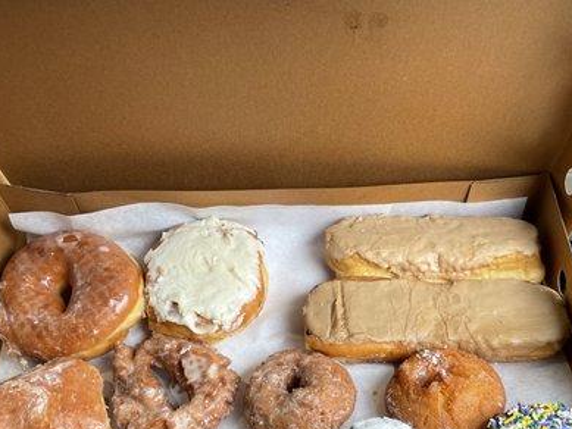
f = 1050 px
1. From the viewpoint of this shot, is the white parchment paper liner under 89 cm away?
yes
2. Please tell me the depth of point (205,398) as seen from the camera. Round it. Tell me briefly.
62 cm.
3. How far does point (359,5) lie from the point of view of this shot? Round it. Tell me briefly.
The camera is 57 cm from point (359,5).
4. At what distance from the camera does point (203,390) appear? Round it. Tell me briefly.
Depth: 62 cm.
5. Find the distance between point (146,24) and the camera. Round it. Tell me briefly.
Its depth is about 58 cm.
